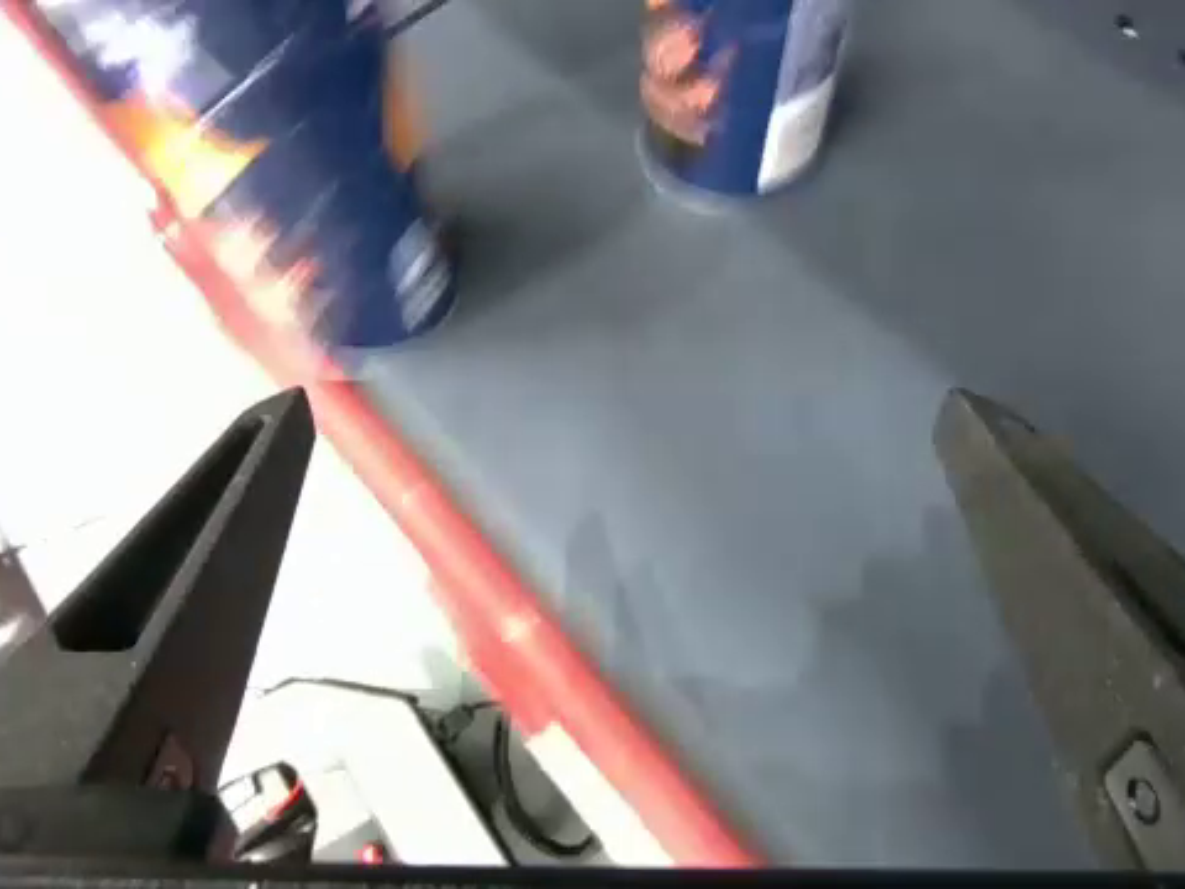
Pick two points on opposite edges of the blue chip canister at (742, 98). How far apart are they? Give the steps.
Real size ≈ 6.0 cm
Edge pixels: (643, 98), (830, 98)
Size in the image = 830 − 643 = 187 px
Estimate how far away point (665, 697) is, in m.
0.227
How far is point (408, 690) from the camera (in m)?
1.097
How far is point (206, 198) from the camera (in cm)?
20.5
